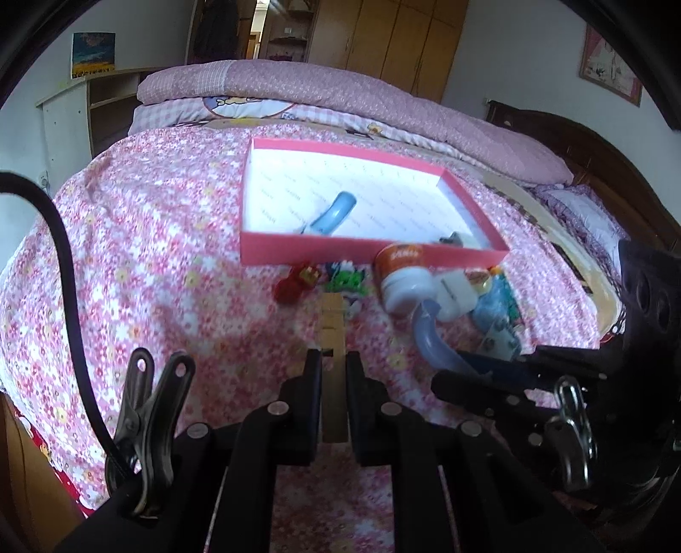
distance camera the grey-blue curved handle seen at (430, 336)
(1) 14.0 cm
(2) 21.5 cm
(1)
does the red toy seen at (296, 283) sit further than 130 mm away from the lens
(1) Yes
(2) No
(1)
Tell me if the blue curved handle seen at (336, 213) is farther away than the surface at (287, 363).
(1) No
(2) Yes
(2)
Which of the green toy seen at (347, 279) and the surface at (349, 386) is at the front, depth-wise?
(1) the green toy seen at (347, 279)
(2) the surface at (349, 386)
(2)
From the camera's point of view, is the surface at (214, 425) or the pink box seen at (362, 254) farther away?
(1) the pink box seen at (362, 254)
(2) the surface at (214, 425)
(1)
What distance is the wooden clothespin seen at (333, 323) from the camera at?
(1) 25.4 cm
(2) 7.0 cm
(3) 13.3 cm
(3)
